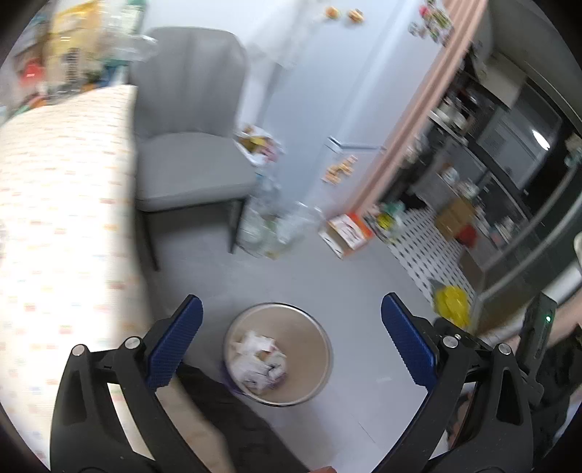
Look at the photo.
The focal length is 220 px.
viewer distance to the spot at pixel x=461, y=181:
211 centimetres
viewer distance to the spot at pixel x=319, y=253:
124 centimetres
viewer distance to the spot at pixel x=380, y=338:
101 centimetres
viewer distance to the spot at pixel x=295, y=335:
56 centimetres
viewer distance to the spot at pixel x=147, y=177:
58 centimetres
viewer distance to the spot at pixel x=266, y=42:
75 centimetres
